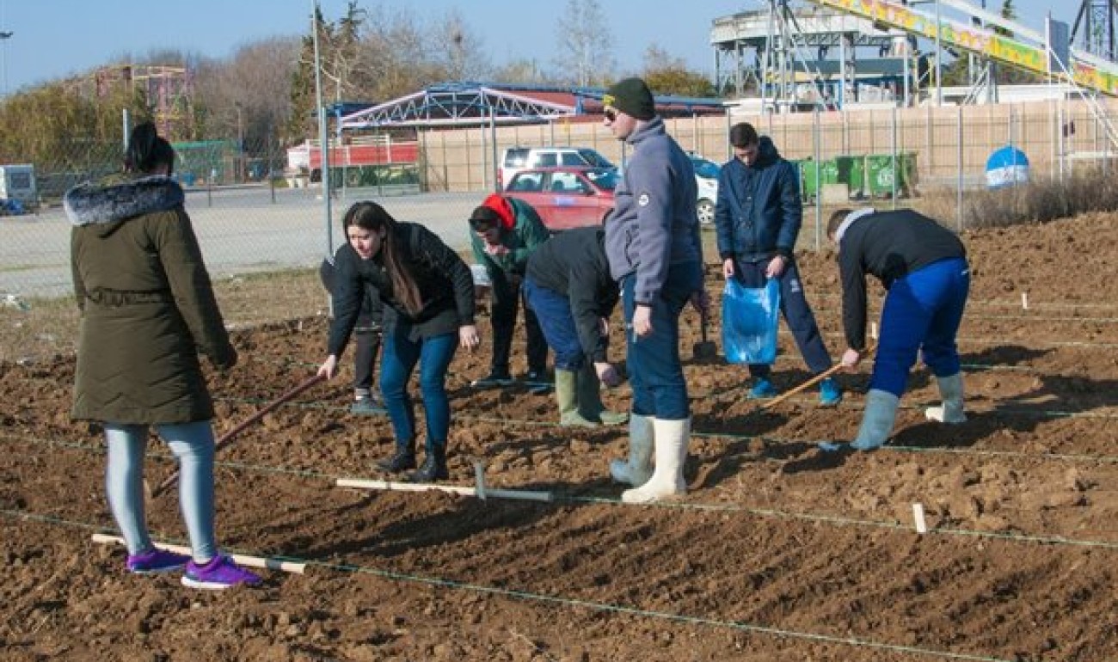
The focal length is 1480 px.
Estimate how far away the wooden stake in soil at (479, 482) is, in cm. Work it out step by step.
Opposite edges: (478, 460), (482, 499)
Real size ≈ 19.3 cm
Size in the image = √((482 − 478)² + (499 − 460)²) = 39 px
Depth = focal length × real size / size in the image = 1480 × 19.3 / 39 = 732.4 cm
